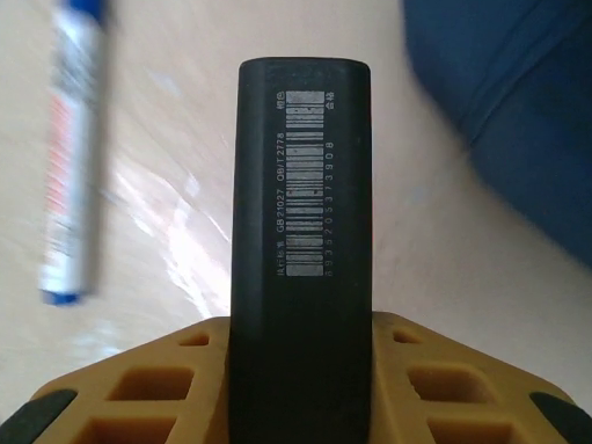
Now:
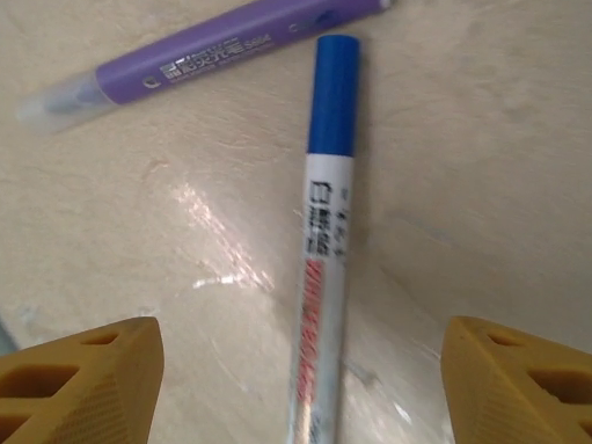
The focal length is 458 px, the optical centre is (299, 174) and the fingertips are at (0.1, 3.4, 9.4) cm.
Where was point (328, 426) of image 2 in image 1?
[81, 235]
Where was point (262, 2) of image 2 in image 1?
out of view
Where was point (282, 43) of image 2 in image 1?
out of view
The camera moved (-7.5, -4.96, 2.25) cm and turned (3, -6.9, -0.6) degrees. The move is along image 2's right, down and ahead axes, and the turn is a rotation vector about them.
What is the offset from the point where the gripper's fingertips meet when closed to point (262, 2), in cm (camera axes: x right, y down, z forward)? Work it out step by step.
Match in image 1: out of view, so can't triangulate
Estimated depth ≈ 13.6 cm
Right of the camera = (x - centre x) · depth / focal length = (262 - 299) · 13.6 / 458 = -1.1 cm
Down from the camera = (y - centre y) · depth / focal length = (2 - 174) · 13.6 / 458 = -5.1 cm
Offset = (right, down, depth) - fingertips = (-1.1, -5.1, 13.6) - (0.1, 3.4, 9.4) = (-1.2, -8.5, 4.2) cm
Would closing now pinch that exact spot? no
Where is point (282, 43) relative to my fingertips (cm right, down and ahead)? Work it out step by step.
Match in image 1: out of view, so can't triangulate
Estimated depth ≈ 13.9 cm
Right of the camera = (x - centre x) · depth / focal length = (282 - 299) · 13.9 / 458 = -0.5 cm
Down from the camera = (y - centre y) · depth / focal length = (43 - 174) · 13.9 / 458 = -4.0 cm
Offset = (right, down, depth) - fingertips = (-0.5, -4.0, 13.9) - (0.1, 3.4, 9.4) = (-0.6, -7.4, 4.5) cm
Would closing now pinch that exact spot? no
